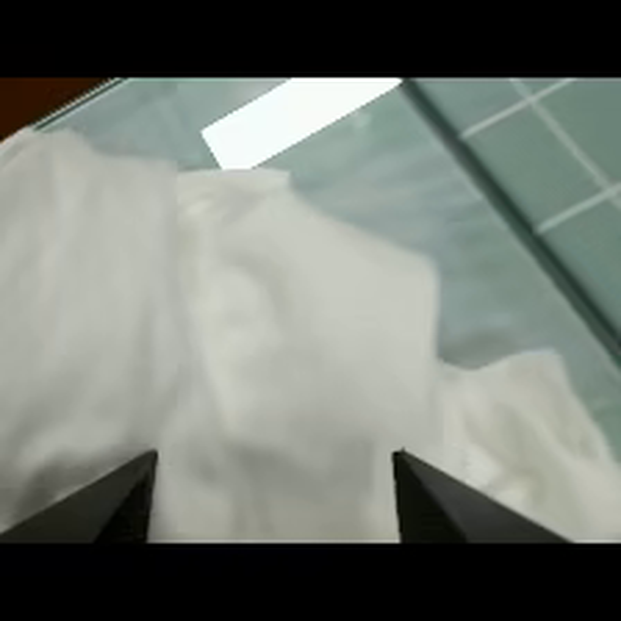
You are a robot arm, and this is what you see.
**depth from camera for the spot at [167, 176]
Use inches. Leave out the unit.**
11.3

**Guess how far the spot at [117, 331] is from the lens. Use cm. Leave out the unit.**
26.8

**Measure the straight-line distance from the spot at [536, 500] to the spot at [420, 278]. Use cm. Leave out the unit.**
9.4

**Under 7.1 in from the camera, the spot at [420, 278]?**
no

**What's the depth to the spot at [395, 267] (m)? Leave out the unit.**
0.261

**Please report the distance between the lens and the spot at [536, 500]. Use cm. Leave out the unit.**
22.7

